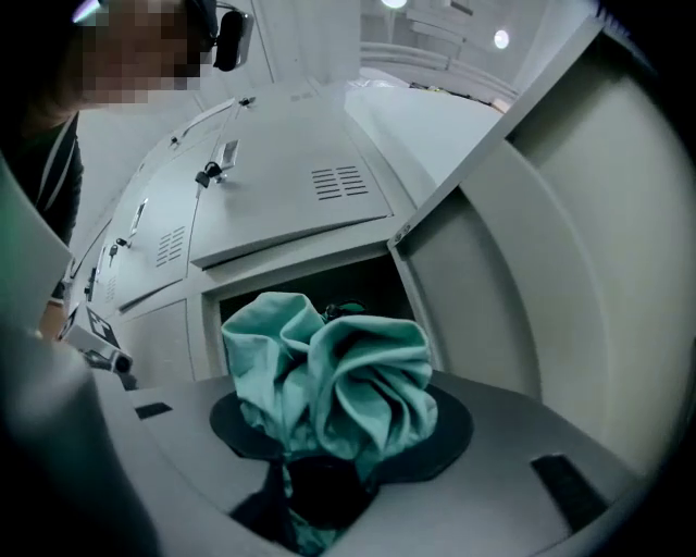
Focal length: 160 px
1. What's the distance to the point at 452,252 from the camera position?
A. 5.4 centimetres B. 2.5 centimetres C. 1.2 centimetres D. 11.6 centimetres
D
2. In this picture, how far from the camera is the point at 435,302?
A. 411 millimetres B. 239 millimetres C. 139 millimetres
C
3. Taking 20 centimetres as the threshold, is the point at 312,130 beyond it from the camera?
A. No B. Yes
B
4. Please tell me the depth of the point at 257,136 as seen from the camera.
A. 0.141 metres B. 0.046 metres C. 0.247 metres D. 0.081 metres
C
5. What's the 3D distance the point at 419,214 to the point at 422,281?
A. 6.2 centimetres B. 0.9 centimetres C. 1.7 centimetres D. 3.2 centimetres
A
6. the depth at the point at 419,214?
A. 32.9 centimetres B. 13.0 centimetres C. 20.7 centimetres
B
